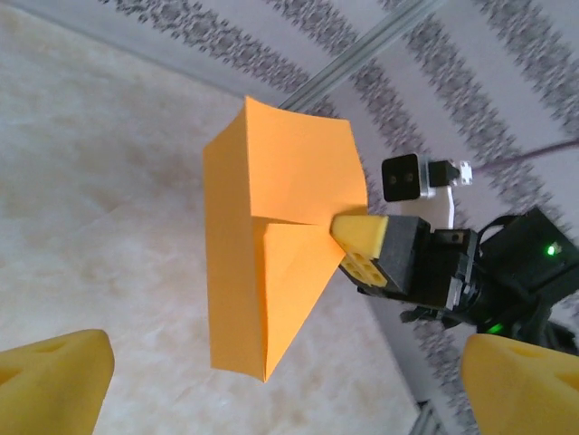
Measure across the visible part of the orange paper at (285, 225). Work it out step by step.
Real size ≈ 16.6 cm
Opposite edges: (283, 110), (289, 343)
Apparent size = √((289 - 283)² + (343 - 110)²) = 233 px
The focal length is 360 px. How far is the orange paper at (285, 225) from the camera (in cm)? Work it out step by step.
Depth = focal length × real size / apparent size = 360 × 16.6 / 233 = 25.6 cm
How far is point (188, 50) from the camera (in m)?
0.60
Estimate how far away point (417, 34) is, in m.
0.73
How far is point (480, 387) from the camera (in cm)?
8.7
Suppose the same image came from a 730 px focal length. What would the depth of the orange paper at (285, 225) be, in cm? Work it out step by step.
Depth = focal length × real size / apparent size = 730 × 16.6 / 233 = 52.0 cm
